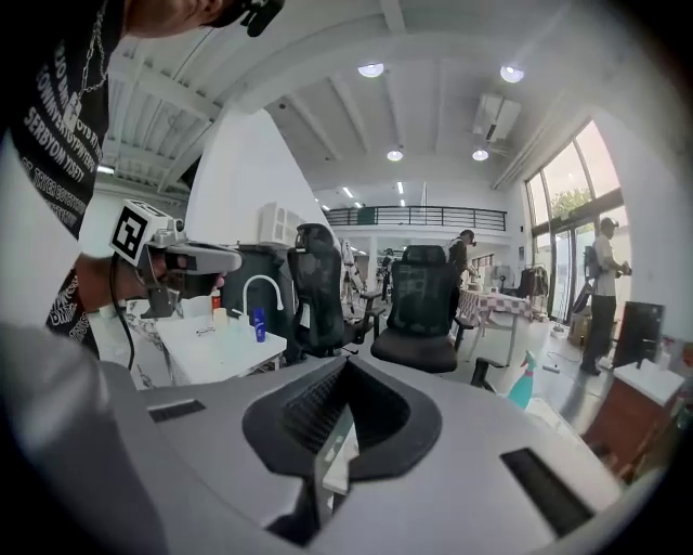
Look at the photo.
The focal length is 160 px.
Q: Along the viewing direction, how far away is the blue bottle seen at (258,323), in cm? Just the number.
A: 77.1
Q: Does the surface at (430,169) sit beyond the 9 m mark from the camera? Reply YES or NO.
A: NO.
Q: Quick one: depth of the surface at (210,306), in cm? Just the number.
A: 110.2
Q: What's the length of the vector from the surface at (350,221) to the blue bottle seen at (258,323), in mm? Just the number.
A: 6498
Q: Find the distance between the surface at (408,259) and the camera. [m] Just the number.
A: 1.312
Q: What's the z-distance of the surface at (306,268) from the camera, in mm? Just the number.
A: 1058
